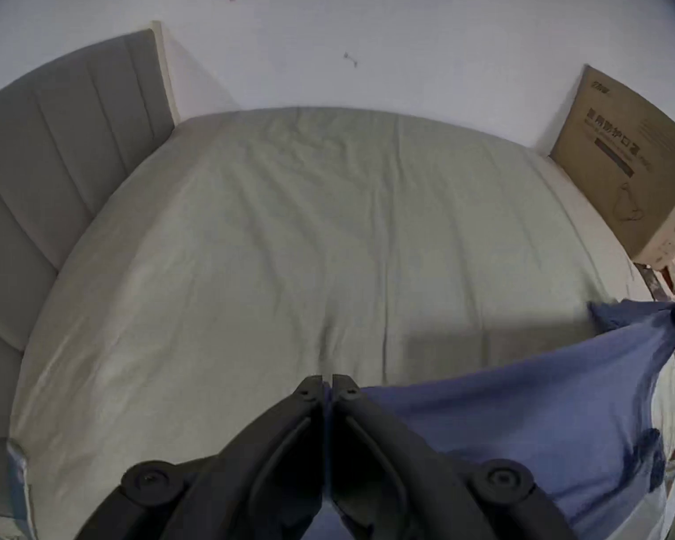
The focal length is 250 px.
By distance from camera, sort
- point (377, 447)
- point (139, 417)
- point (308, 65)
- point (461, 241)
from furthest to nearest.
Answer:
point (308, 65) > point (461, 241) > point (139, 417) > point (377, 447)

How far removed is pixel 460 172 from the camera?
49.3cm

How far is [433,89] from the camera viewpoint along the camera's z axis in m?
0.657

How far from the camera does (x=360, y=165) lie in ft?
1.509

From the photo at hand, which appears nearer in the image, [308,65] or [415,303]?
[415,303]

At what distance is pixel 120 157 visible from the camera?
413mm

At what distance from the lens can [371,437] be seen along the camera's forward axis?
6.6 cm

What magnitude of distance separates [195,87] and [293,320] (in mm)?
850

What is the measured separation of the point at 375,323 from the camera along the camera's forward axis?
0.264 m

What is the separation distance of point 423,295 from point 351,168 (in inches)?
11.17

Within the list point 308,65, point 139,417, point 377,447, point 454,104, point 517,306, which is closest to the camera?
point 377,447

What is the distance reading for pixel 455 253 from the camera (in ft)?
1.107

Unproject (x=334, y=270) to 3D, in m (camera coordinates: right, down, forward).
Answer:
(-0.004, 0.001, 0.302)

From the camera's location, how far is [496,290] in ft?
0.996

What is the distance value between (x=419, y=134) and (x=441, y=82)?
268 mm

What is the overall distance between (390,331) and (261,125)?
610 millimetres

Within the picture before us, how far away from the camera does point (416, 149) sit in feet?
1.770

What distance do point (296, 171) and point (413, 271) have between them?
0.911ft

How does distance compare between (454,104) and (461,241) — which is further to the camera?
(454,104)

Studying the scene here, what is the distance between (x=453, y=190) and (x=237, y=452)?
50.5 cm

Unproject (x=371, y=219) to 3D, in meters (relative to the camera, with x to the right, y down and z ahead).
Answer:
(0.050, -0.073, 0.364)

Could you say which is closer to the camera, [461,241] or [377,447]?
[377,447]

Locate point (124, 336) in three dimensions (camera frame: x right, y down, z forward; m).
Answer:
(-0.253, 0.078, 0.222)
